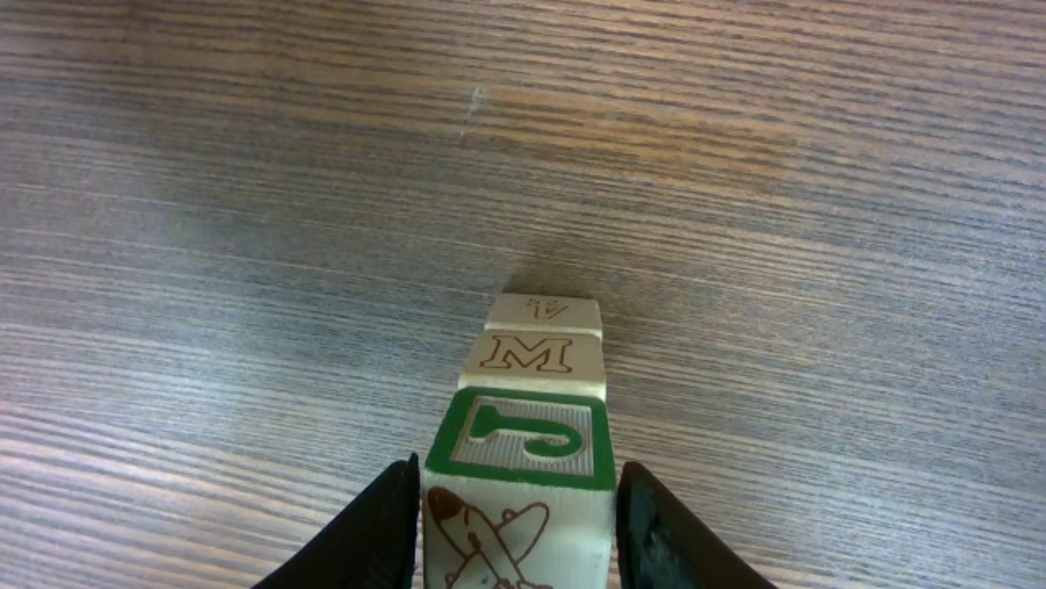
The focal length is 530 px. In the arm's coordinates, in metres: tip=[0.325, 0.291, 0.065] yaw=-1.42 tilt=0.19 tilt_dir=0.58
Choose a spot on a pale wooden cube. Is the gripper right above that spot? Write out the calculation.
Pale wooden cube: pixel (517, 475)
Going straight down, the gripper lands at: (516, 488)
Offset right in the image ≈ 0.002 m
Offset up in the image ≈ 0.012 m
Image right, in the arm's axes = (cos(yaw), sin(yaw)) = (cos(-1.42), sin(-1.42)) = (0.150, -0.989)
Image up, in the arm's axes = (-sin(yaw), cos(yaw)) = (0.989, 0.150)
Move = offset right × image right + offset up × image up = 0.002 × (0.150, -0.989) + 0.012 × (0.989, 0.150) = (0.012, 0.000) m
Target = tip + move = (0.325, 0.291) + (0.012, 0.000) = (0.337, 0.291) m
Length of the move = √(0.012² + 0.000²) = 0.012 m
Lined up (within 0.02 m)? 0.012 < 0.02, so yes
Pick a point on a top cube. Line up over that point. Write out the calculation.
Top cube: pixel (520, 311)
Going straight down, the gripper lands at: (516, 488)
Offset right in the image ≈ -0.004 m
Offset up in the image ≈ 0.016 m
Image right, in the arm's axes = (cos(yaw), sin(yaw)) = (cos(-1.42), sin(-1.42)) = (0.150, -0.989)
Image up, in the arm's axes = (-sin(yaw), cos(yaw)) = (0.989, 0.150)
Move = offset right × image right + offset up × image up = -0.004 × (0.150, -0.989) + 0.016 × (0.989, 0.150) = (0.015, 0.006) m
Target = tip + move = (0.325, 0.291) + (0.015, 0.006) = (0.340, 0.297) m
Length of the move = √(0.015² + 0.006²) = 0.016 m
Lined up before moving (within 0.02 m)? 0.016 < 0.02, so yes
